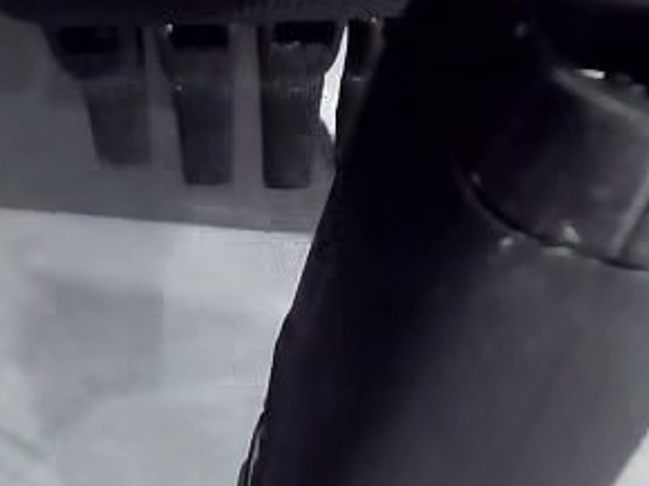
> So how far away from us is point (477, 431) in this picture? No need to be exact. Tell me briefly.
The distance between the lens and point (477, 431) is 6 cm.
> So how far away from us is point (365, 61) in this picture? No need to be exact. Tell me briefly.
The distance between the lens and point (365, 61) is 11 cm.
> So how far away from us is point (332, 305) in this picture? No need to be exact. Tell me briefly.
The distance between the lens and point (332, 305) is 7 cm.
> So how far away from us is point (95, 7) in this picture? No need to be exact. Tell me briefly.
The distance between the lens and point (95, 7) is 7 cm.
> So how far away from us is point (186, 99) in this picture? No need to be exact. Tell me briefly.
The distance between the lens and point (186, 99) is 14 cm.
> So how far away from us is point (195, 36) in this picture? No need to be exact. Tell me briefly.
The distance between the lens and point (195, 36) is 12 cm.
